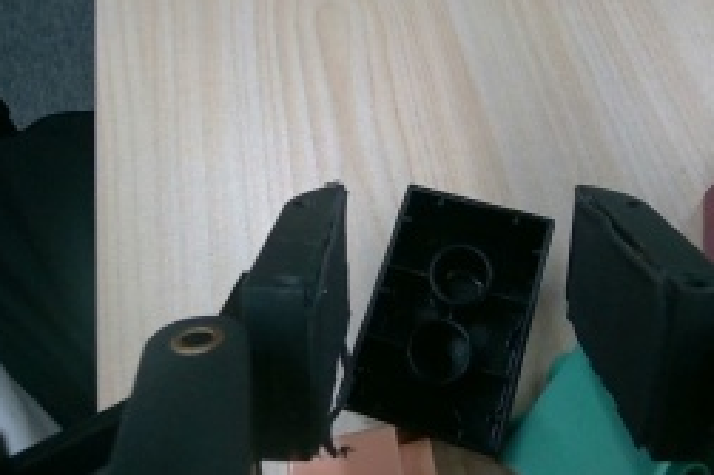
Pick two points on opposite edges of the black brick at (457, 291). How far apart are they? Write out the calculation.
Real size ≈ 4.6 cm
Opposite edges: (417, 430), (484, 204)
Size in the image = √((484 − 417)² + (430 − 204)²) = 236 px
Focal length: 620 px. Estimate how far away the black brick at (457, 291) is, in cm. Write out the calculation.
Depth = focal length × real size ÷ size in the image = 620 × 4.6 ÷ 236 = 12.1 cm
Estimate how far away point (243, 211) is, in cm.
15.9
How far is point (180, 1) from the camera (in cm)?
19.0
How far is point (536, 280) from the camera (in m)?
0.114
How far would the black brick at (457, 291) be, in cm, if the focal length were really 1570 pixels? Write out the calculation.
Depth = focal length × real size ÷ size in the image = 1570 × 4.6 ÷ 236 = 30.6 cm
